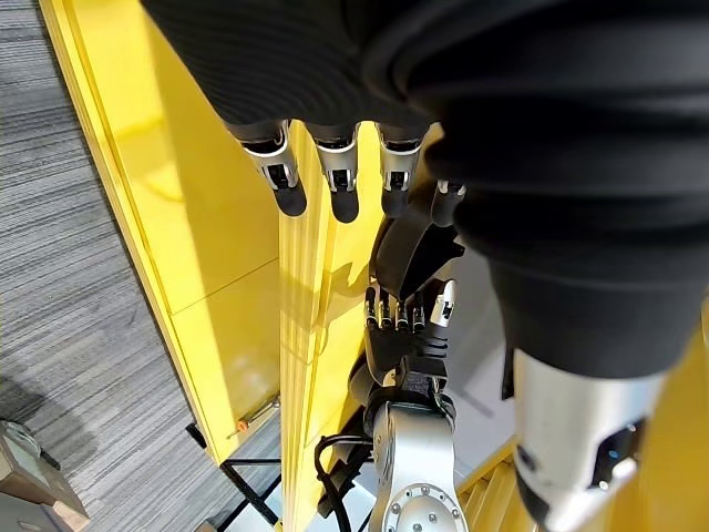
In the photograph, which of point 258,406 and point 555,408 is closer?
point 555,408

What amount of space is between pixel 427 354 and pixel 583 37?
1.078ft

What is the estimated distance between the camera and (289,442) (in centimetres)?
62.0

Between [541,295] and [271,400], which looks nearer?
[541,295]

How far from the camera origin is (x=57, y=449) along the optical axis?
834 millimetres

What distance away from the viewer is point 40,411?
757mm

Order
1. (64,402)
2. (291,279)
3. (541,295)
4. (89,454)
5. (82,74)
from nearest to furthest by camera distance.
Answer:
(541,295), (291,279), (82,74), (64,402), (89,454)

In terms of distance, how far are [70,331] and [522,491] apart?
908mm

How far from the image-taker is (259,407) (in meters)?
1.121

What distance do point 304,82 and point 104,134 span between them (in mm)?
563

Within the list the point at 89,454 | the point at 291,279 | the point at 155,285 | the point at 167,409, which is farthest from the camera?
the point at 167,409

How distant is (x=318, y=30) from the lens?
6.0cm

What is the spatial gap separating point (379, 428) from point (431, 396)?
0.168 ft

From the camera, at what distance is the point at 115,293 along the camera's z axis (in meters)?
0.765

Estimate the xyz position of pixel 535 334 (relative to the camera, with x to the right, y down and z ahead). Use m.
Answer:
(0.035, 0.010, 0.069)

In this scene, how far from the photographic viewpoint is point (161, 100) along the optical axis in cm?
50.8

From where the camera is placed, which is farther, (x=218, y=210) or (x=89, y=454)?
(x=89, y=454)

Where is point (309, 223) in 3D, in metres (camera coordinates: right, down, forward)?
(-0.048, -0.057, 0.319)

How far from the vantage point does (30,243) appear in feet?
1.970

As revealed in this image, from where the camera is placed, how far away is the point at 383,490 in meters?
0.265

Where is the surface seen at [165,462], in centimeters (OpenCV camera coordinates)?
(-67.2, 60.6, 119.3)

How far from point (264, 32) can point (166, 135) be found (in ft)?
1.897

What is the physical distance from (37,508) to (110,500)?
21.43 inches
